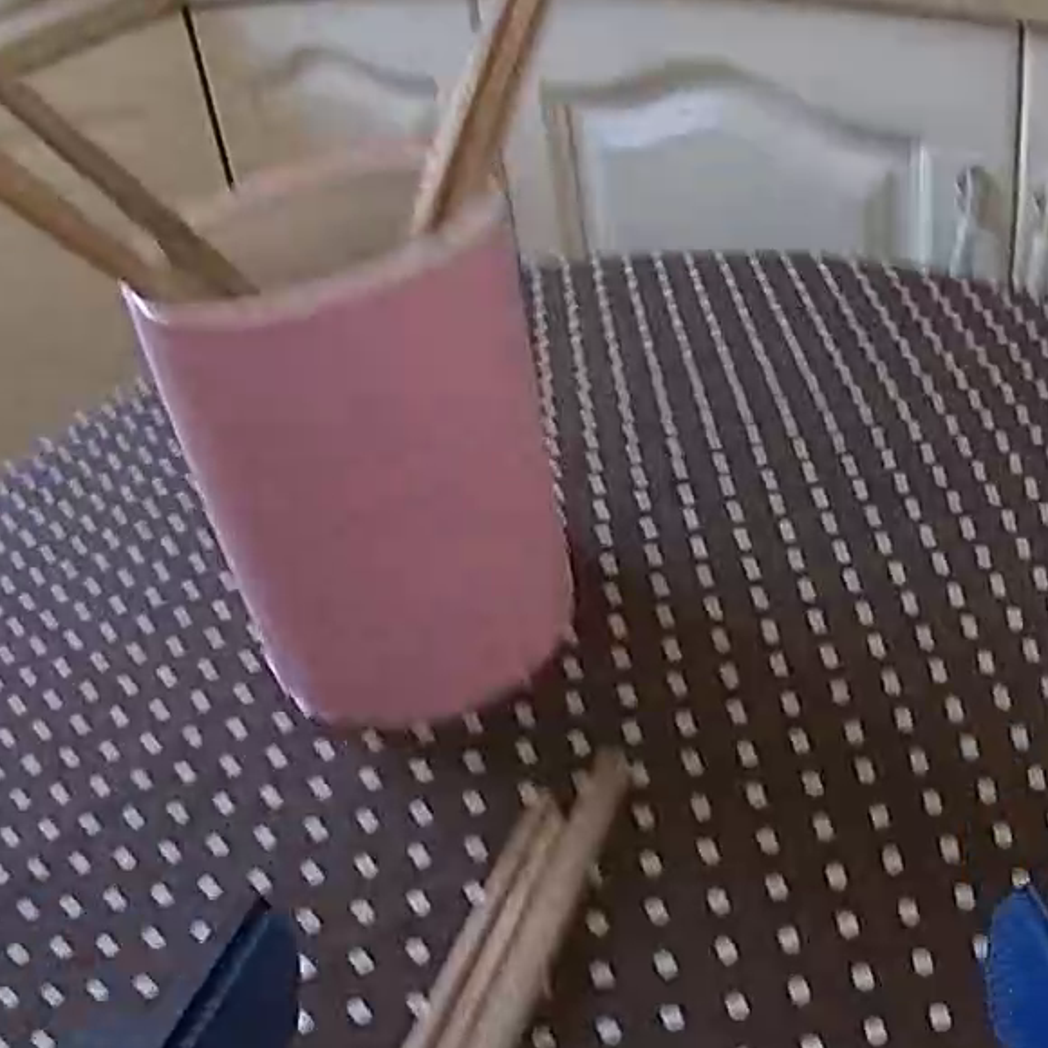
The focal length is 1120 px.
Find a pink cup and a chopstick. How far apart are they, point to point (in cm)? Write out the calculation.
Pink cup: at (360, 423), depth: about 20.3 cm
Chopstick: at (188, 252), depth: about 22.1 cm
Gap across the image: about 6.4 cm
Depth gap = 22.1 - 20.3 = 1.8 cm
Distance = sqrt(gap across the image^2 + depth gap^2) = sqrt(6.4^2 + 1.8^2) = 6.6 cm
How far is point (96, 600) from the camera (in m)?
0.30
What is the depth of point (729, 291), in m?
0.40
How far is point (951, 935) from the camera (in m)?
0.20
